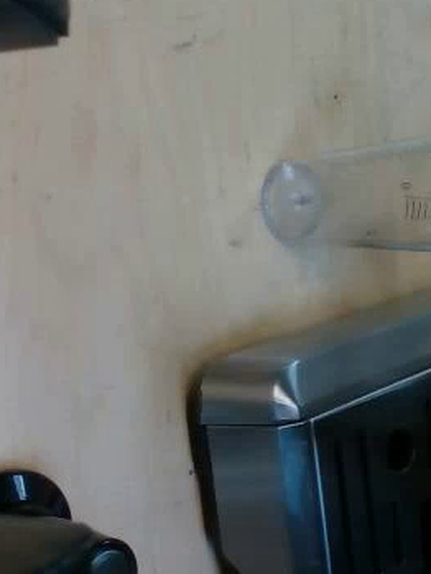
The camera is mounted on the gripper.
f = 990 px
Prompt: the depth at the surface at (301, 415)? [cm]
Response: 39.1 centimetres

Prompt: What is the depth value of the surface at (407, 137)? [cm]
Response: 51.7 centimetres

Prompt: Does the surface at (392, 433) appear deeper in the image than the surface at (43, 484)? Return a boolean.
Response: true

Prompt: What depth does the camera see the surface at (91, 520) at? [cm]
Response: 39.3 centimetres

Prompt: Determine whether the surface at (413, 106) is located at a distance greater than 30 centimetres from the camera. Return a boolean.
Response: true

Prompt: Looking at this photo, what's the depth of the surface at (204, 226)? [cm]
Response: 42.6 centimetres

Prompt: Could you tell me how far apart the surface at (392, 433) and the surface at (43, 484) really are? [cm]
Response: 15.3 centimetres

